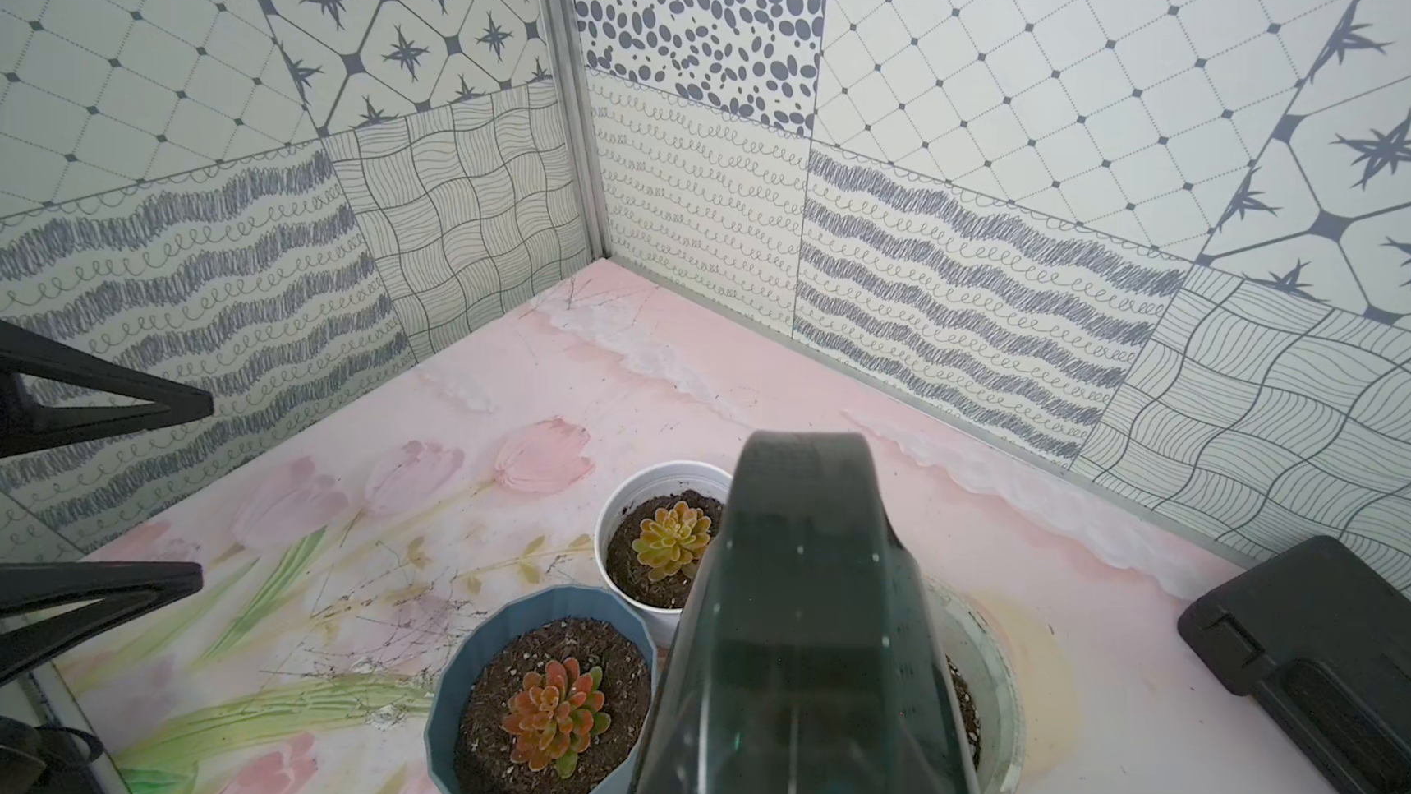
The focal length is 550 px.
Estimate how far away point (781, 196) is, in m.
0.717
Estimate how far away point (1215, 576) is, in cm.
58.9
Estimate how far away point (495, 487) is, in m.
0.605
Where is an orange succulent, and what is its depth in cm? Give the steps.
Location: (555, 717)
Edges: (511, 697), (601, 732)
Size in the image = sqrt((601 - 511)^2 + (732 - 697)^2) = 97 px
Real size ≈ 6.1 cm
Distance = focal length * real size / size in the image = 550 * 6.1 / 97 = 34.6 cm
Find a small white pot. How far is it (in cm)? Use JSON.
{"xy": [670, 478], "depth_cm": 48.8}
